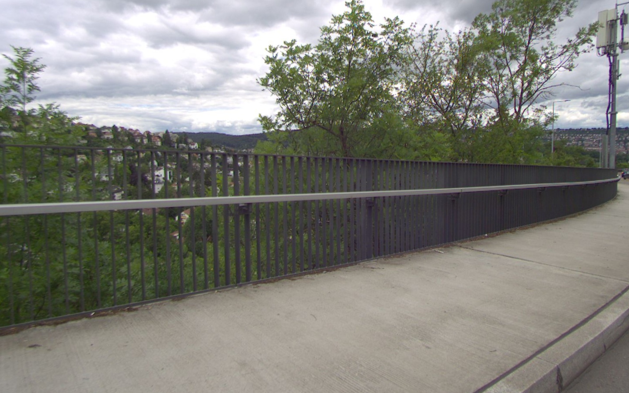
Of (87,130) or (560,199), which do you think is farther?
(560,199)

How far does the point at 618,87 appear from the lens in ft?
74.9

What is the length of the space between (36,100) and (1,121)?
1.36 feet

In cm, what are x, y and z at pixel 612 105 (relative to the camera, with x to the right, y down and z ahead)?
(1609, -474, 2300)

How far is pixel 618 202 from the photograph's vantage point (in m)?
15.6

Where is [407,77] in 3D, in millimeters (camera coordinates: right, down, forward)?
(2515, -3124, 11519)

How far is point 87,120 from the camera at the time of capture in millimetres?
5256

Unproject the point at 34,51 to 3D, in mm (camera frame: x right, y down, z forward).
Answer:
(-3138, -1568, 4753)

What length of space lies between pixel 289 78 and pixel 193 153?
4.81m

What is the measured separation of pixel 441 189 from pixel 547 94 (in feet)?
35.8

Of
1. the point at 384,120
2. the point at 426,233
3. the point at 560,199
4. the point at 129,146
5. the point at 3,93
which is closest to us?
the point at 129,146

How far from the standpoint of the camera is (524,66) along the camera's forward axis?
12.9 m

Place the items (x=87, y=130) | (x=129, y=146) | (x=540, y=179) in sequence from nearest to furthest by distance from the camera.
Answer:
(x=129, y=146), (x=87, y=130), (x=540, y=179)

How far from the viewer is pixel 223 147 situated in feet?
13.5

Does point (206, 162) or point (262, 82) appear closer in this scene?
point (206, 162)

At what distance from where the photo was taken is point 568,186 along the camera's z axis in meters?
11.2

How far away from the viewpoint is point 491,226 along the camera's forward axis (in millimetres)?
8103

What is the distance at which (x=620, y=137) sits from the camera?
23.1 meters

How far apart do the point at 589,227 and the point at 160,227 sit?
864cm

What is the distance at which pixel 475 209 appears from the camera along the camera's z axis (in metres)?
7.62

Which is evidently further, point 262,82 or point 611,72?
point 611,72

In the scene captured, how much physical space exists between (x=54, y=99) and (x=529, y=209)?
8.93 meters

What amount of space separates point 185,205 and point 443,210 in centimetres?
440
